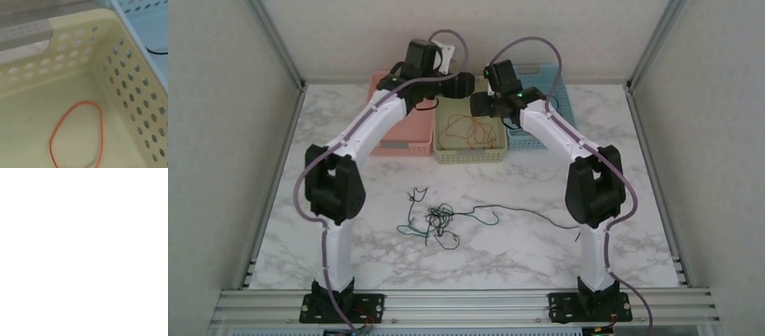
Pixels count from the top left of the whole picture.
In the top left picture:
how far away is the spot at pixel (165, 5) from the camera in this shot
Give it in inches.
16.0
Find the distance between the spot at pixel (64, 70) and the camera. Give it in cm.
34.2
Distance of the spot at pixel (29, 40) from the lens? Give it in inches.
11.1
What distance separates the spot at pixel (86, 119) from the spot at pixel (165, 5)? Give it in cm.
17.8
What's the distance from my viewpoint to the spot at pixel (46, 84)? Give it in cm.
34.4
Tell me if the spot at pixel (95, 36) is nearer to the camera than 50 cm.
yes
